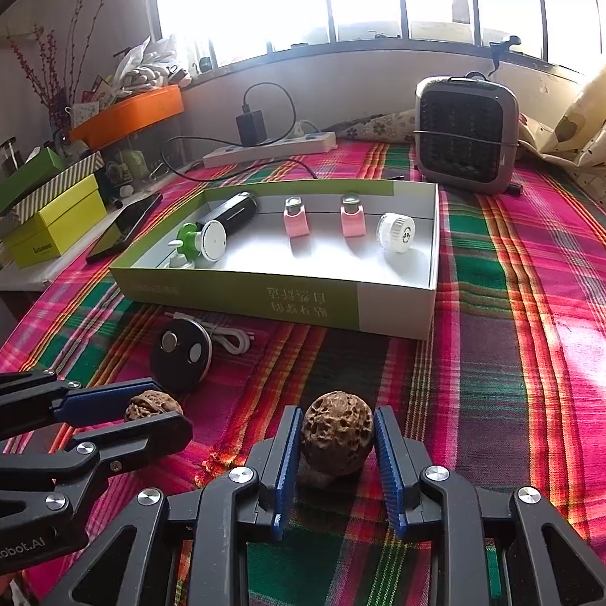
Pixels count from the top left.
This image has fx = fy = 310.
(1) What's the distance to the orange tray from the camera position? Report lengths in inches.
Solution: 15.5 inches
(2) To pick up the walnut near (338,423), how wide is it across? Report lengths in inches.
Solution: 1.0 inches
(3) Please estimate how far the black phone near (123,230) lies from the green-edged box near (324,277). Report lengths in inches.
Solution: 13.7 inches
(4) Find the depth of the black phone near (123,230). Report lengths in inches.
Solution: 12.8 inches
